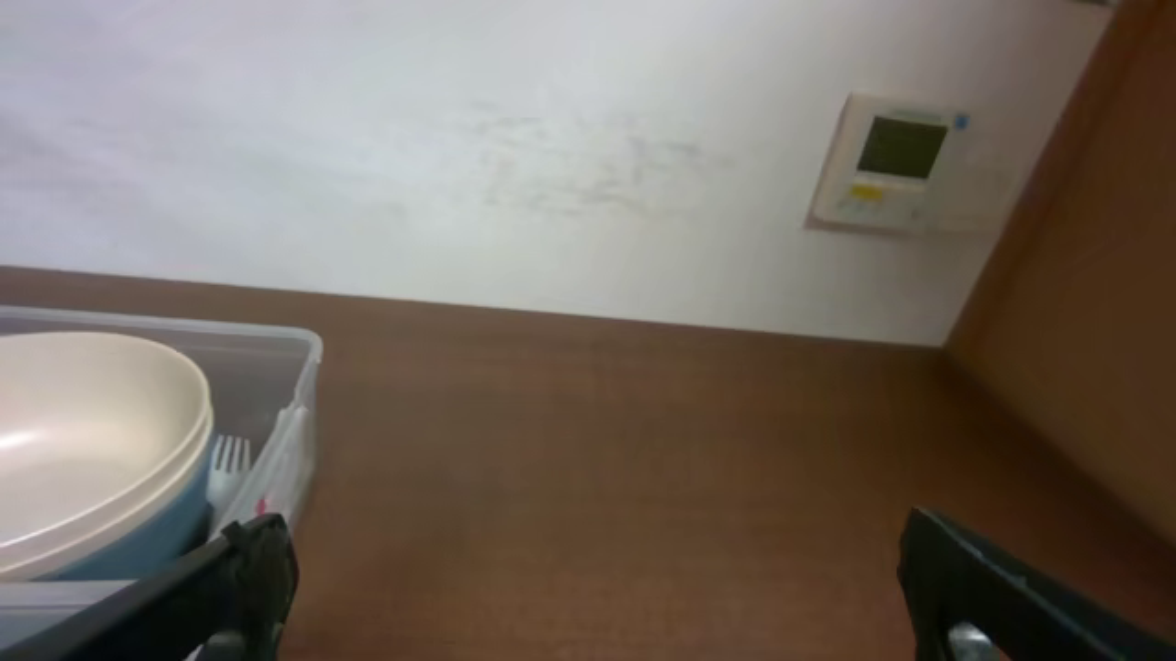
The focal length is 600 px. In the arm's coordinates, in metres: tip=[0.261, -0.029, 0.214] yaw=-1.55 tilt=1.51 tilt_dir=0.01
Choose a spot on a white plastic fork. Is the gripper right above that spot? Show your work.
White plastic fork: pixel (230, 450)
Where the gripper would land: below the image
Offset right in the image ≈ -0.200 m
Offset up in the image ≈ 0.227 m
Image right, in the arm's axes = (cos(yaw), sin(yaw)) = (cos(-1.55), sin(-1.55)) = (0.021, -1.000)
Image up, in the arm's axes = (-sin(yaw), cos(yaw)) = (1.000, 0.021)
Move = offset right · image right + offset up · image up = -0.200 · (0.021, -1.000) + 0.227 · (1.000, 0.021) = (0.223, 0.205) m
Target = tip + move = (0.261, -0.029) + (0.223, 0.205) = (0.484, 0.176) m
Length of the move = √(0.223² + 0.205²) = 0.303 m
Lined up (within 0.02 m)? 0.303 ≥ 0.02, so no
